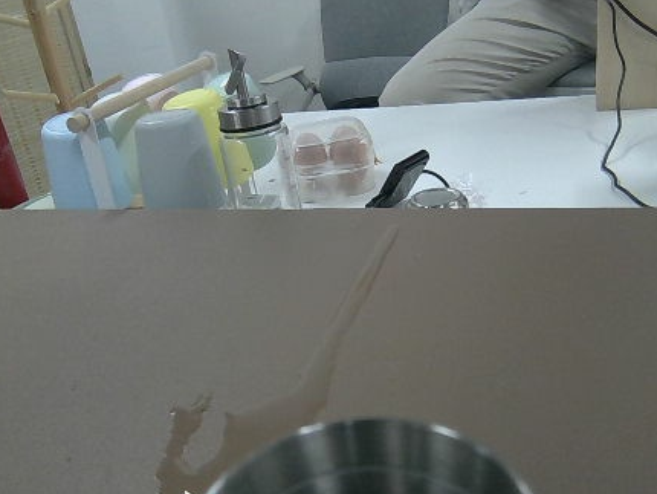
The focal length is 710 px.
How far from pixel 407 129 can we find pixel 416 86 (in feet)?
0.64

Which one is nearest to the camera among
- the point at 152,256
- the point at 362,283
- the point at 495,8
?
the point at 362,283

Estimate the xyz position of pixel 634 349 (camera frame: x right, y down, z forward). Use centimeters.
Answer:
(13.4, 4.5, 31.0)

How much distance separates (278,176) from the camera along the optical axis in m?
0.59

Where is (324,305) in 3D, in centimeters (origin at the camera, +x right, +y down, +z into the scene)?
(-0.2, 3.2, 38.9)

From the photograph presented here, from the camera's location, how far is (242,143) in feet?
1.91

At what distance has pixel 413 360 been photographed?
0.33 meters

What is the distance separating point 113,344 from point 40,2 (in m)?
0.65

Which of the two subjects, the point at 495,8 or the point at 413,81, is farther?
the point at 495,8

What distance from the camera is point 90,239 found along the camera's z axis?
20.96 inches

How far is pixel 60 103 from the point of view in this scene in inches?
36.84

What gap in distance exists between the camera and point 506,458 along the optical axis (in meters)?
0.26

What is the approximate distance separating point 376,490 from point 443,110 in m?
1.04

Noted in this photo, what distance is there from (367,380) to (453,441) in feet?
0.71

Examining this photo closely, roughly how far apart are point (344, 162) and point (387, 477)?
28.70 inches

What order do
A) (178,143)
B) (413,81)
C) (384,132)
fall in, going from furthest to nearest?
(413,81) > (384,132) > (178,143)

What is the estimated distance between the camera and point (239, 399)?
318mm

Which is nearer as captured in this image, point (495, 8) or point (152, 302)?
point (152, 302)

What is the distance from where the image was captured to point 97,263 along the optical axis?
1.599ft

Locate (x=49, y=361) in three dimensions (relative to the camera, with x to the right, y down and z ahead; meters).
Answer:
(-0.148, 0.061, 0.374)

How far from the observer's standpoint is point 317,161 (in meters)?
0.83

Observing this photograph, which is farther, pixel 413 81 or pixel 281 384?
pixel 413 81

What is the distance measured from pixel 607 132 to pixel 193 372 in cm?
72.9
